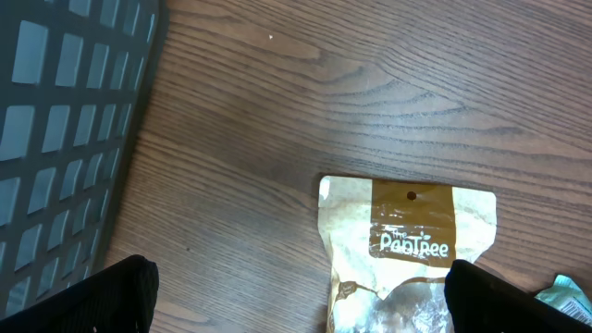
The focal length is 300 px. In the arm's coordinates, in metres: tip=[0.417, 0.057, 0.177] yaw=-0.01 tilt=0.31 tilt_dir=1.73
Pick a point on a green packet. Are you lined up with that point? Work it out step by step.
Green packet: at (564, 296)
Spot straight below the gripper: (307, 174)
Offset right in the image ~ 0.239 m
Offset up in the image ~ -0.110 m
Image right, in the arm's axes = (cos(yaw), sin(yaw)) = (cos(-0.01), sin(-0.01)) = (1.000, -0.010)
Image up, in the arm's axes = (-sin(yaw), cos(yaw)) = (0.010, 1.000)
Move = offset right * image right + offset up * image up = 0.239 * (1.000, -0.010) + (-0.110) * (0.010, 1.000) = (0.238, -0.112) m
Goal = tip + move = (0.417, 0.057) + (0.238, -0.112) = (0.655, -0.055) m
Length of the move = sqrt(0.238**2 + (-0.112)**2) = 0.263 m
Lined up (within 0.02 m)? 0.263 >= 0.02, so no
